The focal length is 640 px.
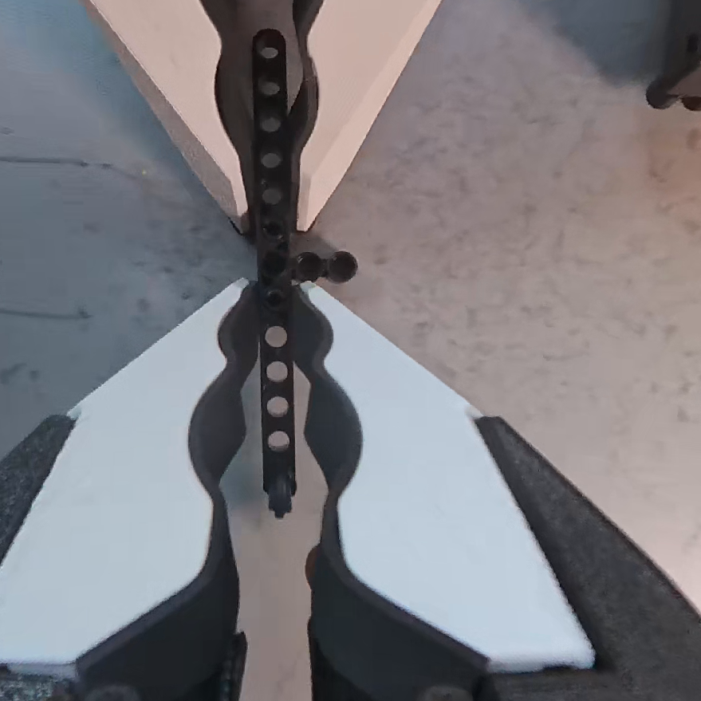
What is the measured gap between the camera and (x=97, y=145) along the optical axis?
0.494ft

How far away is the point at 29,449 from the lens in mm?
84

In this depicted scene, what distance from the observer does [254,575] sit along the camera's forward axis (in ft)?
0.532

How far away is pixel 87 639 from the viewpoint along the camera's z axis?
62mm

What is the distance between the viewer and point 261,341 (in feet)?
0.483

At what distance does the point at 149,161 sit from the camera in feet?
0.501
